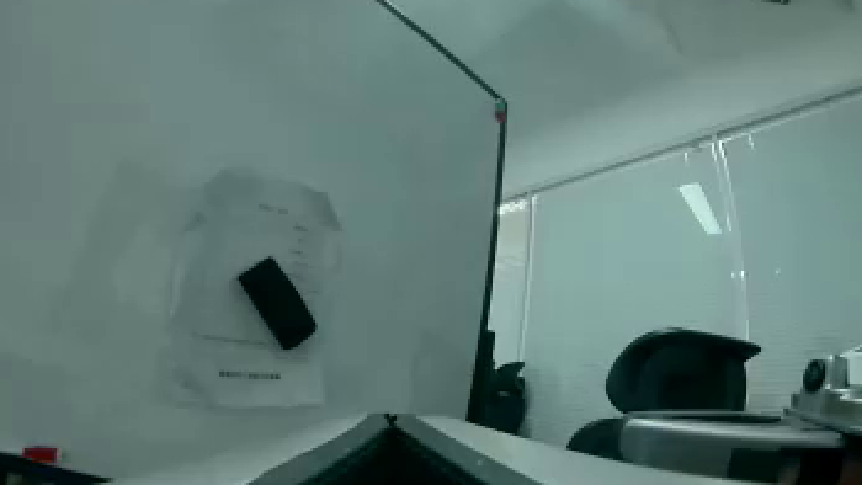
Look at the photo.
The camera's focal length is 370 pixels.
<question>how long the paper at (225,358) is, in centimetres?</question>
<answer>around 31.0 cm</answer>
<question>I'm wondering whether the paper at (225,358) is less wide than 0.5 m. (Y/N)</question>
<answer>Y</answer>
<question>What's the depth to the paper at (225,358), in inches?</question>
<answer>The camera is 17.2 in from the paper at (225,358).</answer>
